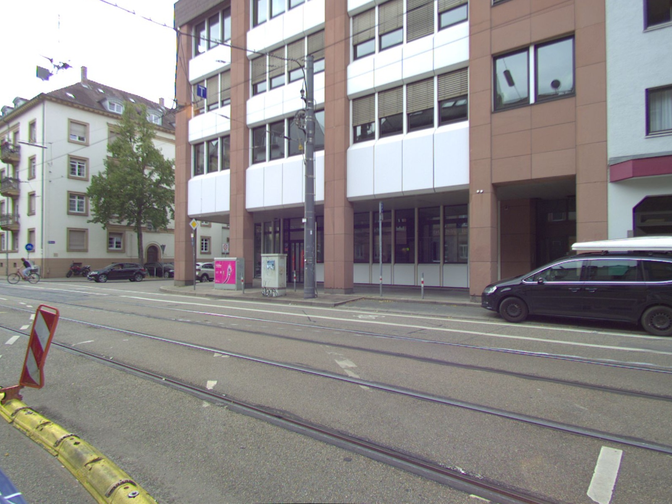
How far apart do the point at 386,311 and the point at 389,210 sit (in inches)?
324

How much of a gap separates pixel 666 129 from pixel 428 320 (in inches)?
306

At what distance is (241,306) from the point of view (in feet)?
46.9

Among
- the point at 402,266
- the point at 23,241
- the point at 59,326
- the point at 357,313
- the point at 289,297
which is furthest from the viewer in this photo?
the point at 23,241

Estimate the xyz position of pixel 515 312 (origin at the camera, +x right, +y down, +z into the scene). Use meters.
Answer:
(4.56, 1.51, 11.00)

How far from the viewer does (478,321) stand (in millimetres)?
11150

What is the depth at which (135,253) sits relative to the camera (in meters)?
40.7

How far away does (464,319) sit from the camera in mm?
11672

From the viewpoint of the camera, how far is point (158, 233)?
140 feet

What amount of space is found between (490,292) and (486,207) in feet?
11.2

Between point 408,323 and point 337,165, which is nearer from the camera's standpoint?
point 408,323

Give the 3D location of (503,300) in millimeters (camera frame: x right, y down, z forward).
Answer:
(4384, 1241, 11317)

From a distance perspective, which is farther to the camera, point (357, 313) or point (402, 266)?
point (402, 266)

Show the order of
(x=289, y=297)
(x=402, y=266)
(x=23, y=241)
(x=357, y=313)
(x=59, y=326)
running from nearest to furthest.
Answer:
(x=59, y=326), (x=357, y=313), (x=289, y=297), (x=402, y=266), (x=23, y=241)

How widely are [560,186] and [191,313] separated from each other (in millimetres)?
12305

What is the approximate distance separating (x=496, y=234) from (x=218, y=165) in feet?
60.6

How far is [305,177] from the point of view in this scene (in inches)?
718

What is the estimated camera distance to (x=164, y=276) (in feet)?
120

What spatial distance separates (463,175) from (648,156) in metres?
4.84

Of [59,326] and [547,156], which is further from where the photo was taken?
[547,156]

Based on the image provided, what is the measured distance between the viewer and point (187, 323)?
32.8 feet

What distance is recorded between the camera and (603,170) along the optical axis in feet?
39.2

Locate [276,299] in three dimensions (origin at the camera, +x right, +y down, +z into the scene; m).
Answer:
(-2.31, 1.78, 16.11)
